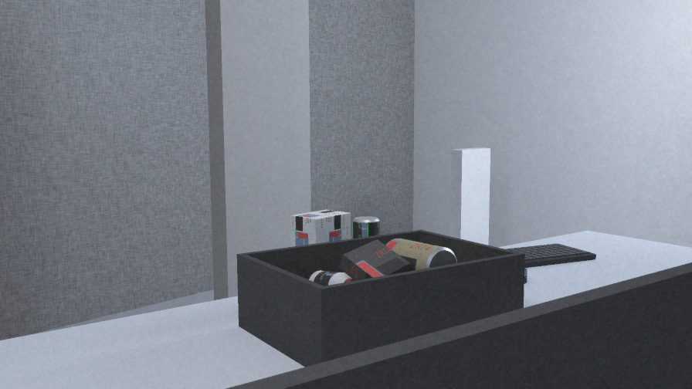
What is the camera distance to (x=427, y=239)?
1307mm

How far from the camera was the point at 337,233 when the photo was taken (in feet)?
4.220

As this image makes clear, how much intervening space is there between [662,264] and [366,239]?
0.737 meters

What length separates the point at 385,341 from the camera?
986 millimetres

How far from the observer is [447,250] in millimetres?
1096

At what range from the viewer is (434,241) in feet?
4.234

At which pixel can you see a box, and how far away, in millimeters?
(372, 262), 1073 millimeters

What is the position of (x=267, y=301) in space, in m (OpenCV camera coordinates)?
(-0.117, 0.159, 1.052)

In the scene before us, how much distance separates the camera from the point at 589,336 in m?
0.578

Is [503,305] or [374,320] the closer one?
[374,320]

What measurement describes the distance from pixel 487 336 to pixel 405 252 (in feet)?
2.054

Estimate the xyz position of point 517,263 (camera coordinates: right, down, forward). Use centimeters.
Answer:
(27.2, 10.9, 111.7)

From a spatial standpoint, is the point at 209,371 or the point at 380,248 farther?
the point at 380,248

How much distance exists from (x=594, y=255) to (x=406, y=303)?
0.778 m

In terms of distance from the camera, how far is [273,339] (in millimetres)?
1044

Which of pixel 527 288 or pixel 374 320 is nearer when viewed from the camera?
pixel 374 320

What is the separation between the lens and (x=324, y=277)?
3.646ft

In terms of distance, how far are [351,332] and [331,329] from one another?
0.032 meters
